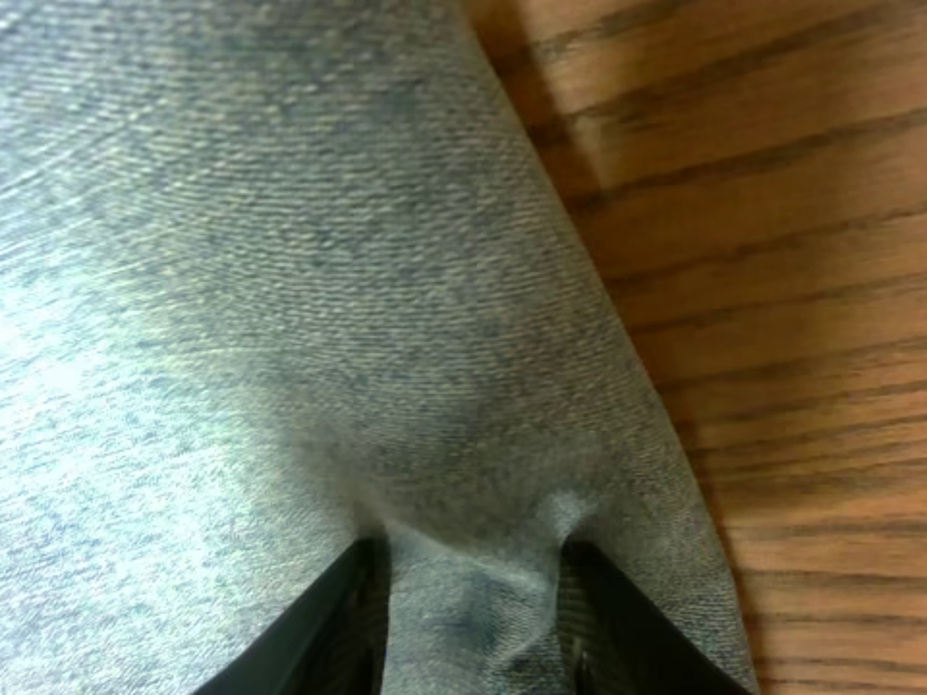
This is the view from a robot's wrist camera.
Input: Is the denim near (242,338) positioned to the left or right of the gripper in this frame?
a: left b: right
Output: a: left
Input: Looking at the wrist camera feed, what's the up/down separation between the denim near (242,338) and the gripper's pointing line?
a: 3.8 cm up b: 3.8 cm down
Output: a: 3.8 cm up
